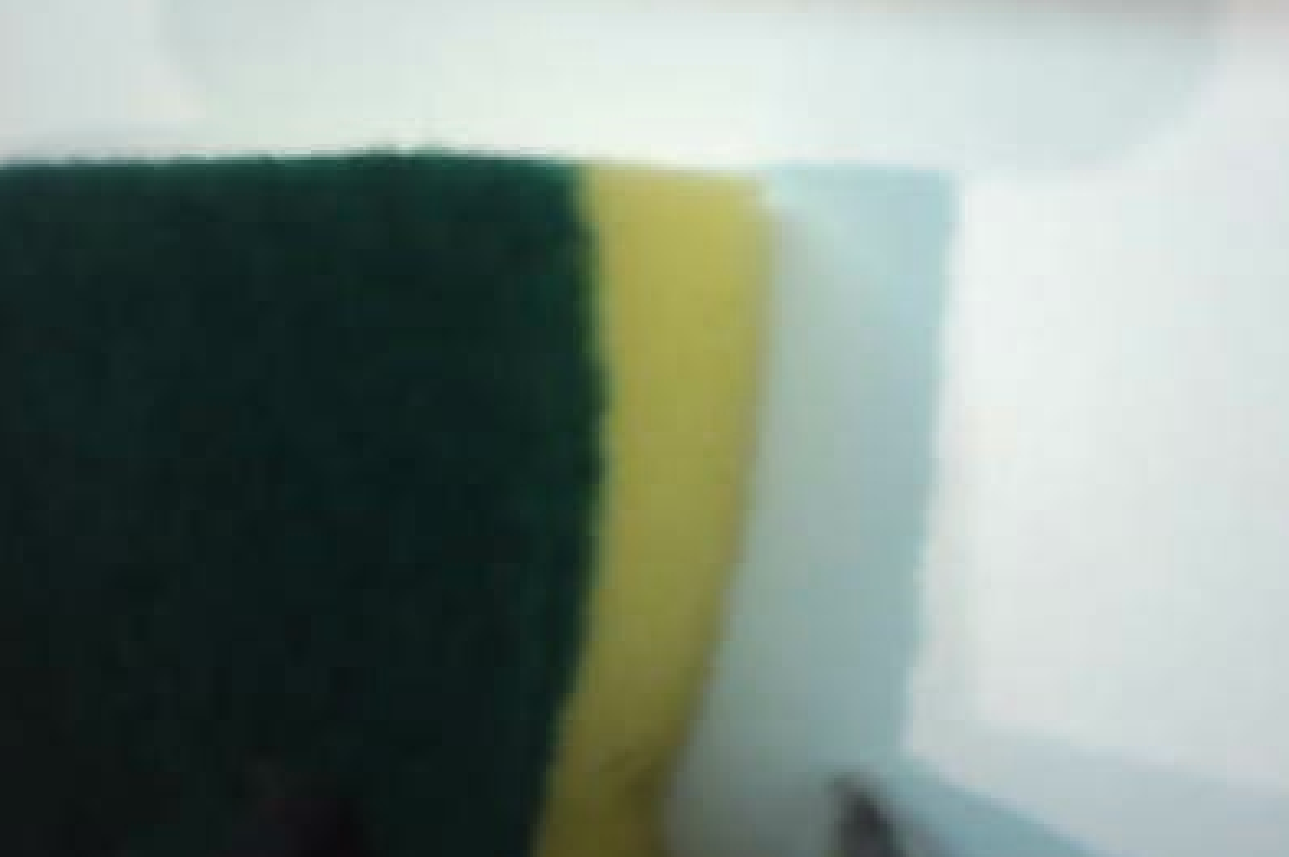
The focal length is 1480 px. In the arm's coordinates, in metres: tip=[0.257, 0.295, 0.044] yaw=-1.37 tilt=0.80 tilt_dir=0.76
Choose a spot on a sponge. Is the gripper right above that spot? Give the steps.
Sponge: pixel (217, 554)
Going straight down, the gripper lands at: (583, 796)
Error right in the image ≈ -0.021 m
Error up in the image ≈ 0.014 m
Image right, in the arm's axes = (cos(yaw), sin(yaw)) = (cos(-1.37), sin(-1.37)) = (0.199, -0.980)
Image up, in the arm's axes = (-sin(yaw), cos(yaw)) = (0.980, 0.199)
Move = error right × image right + error up × image up = -0.021 × (0.199, -0.980) + 0.014 × (0.980, 0.199) = (0.010, 0.023) m
New position = tip + move = (0.257, 0.295) + (0.010, 0.023) = (0.267, 0.318) m
Distance to move = √(0.010² + 0.023²) = 0.025 m
Lined up (within 0.02 m)? 0.025 ≥ 0.02, so no
